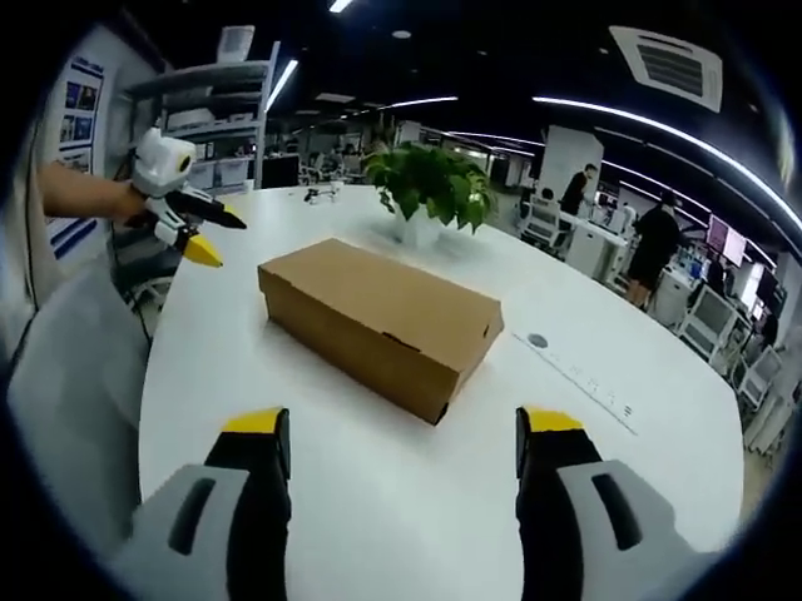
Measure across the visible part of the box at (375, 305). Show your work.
Physical span ≈ 16.3 cm
Endpoints: (338, 368), (400, 264)
Span in pixels = √((400 - 338)² + (368 - 264)²) = 121 px
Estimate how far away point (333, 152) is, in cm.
592.1
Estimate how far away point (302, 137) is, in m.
5.542
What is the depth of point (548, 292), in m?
0.603
